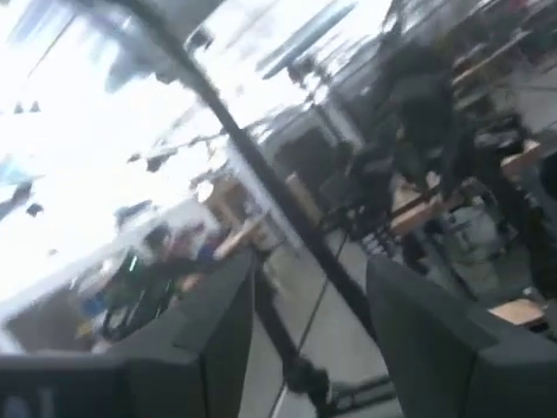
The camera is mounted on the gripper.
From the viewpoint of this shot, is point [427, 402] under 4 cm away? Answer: No.
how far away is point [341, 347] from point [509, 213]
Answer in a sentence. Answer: Going straight from point [509, 213] to point [341, 347] covers 251.0 cm.
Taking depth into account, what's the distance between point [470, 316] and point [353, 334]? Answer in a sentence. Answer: The vector from point [470, 316] to point [353, 334] has a length of 316.8 cm.
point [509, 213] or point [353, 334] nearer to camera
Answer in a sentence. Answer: Out of point [509, 213] and point [353, 334], closest to the camera is point [509, 213].
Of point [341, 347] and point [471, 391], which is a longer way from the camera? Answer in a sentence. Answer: From the camera's viewpoint, the farther of point [341, 347] and point [471, 391] is point [341, 347].
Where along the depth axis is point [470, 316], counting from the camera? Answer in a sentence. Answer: Point [470, 316] sits 7.1 cm from the camera.
